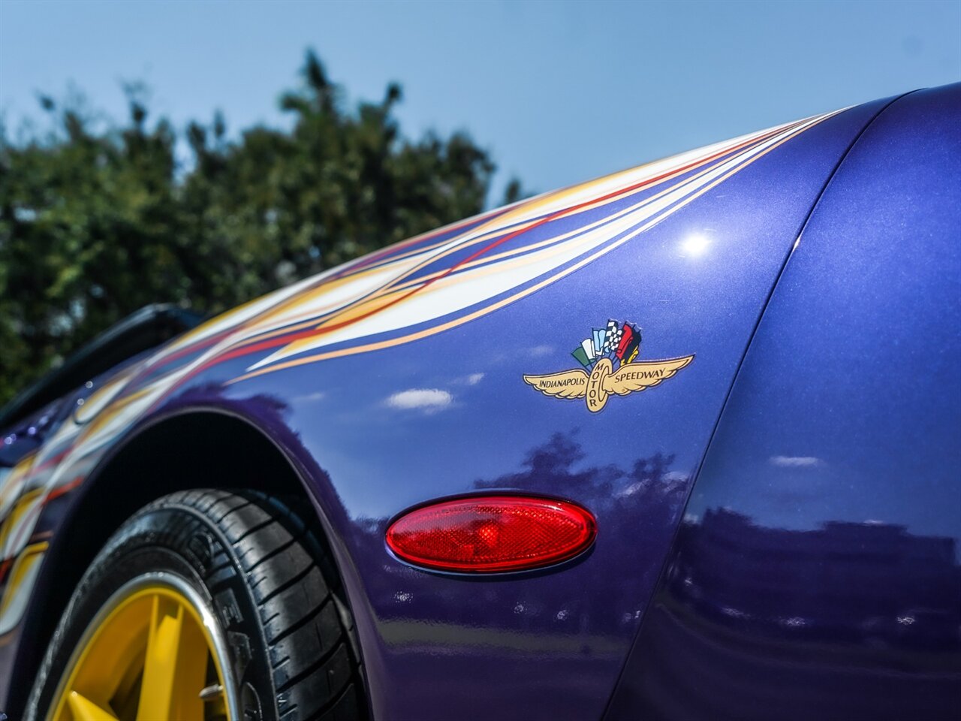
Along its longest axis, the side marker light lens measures 6.4 inches.
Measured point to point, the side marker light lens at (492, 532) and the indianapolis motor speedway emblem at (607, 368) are 6.1 inches apart.
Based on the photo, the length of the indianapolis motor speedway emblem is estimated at 5.0 inches.
